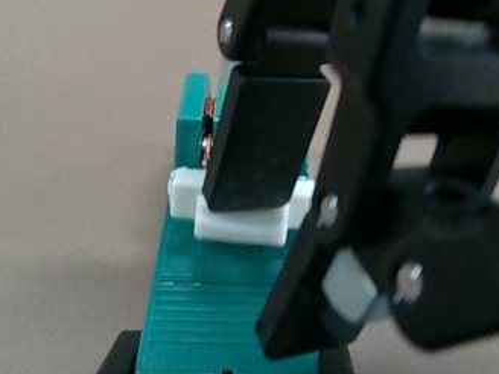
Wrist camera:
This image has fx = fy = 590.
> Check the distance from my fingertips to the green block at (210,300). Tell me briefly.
The distance from the fingertips to the green block at (210,300) is 29 millimetres.
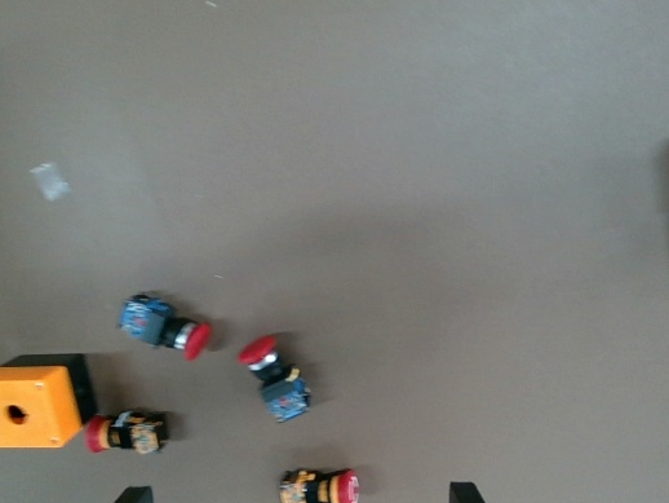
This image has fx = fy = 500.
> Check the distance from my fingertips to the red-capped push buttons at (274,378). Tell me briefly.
The distance from the fingertips to the red-capped push buttons at (274,378) is 313 millimetres.
